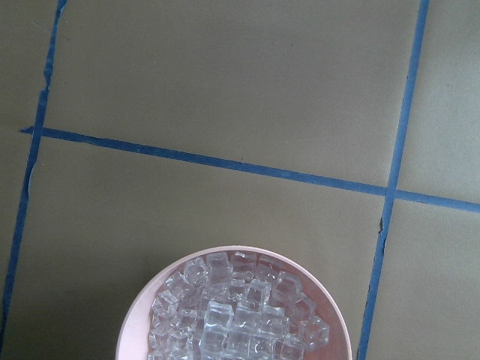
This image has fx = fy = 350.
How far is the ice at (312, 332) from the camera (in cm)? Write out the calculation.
Real size ≈ 3.2 cm
Edge pixels: (300, 338), (329, 326)
Size in the image = √((329 − 300)² + (338 − 326)²) = 31 px
Distance = focal length × real size ÷ size in the image = 350 × 3.2 ÷ 31 = 36.1 cm
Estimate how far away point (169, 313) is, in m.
0.344
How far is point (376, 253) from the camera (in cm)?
39.6
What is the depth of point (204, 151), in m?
0.392
